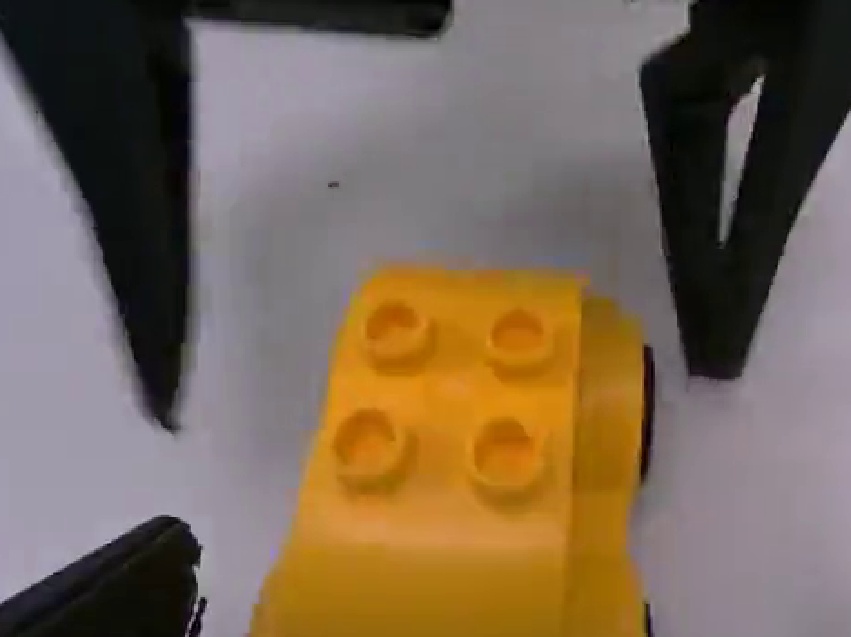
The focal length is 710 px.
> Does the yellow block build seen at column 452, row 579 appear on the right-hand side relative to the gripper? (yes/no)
no
